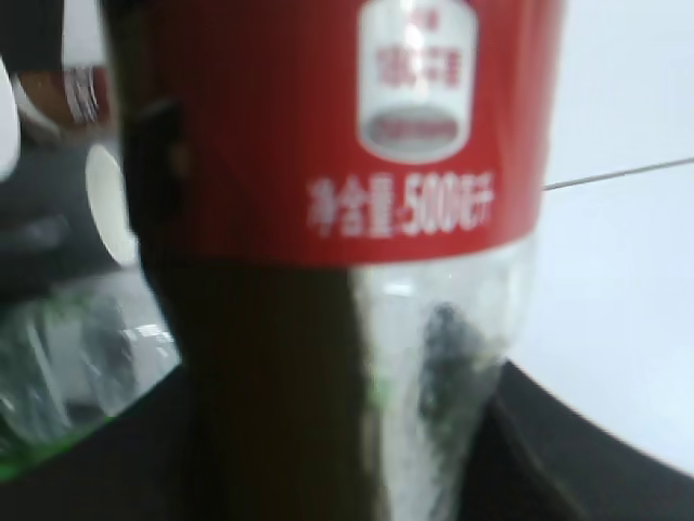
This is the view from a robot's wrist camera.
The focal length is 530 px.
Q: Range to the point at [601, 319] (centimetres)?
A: 64.3 cm
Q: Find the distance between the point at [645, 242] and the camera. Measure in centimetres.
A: 64.8 cm
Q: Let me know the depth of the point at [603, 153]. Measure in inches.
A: 25.1 in
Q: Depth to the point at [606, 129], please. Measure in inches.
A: 25.1 in
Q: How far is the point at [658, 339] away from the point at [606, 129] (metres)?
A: 0.263 m
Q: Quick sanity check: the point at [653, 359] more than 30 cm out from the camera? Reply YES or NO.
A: YES
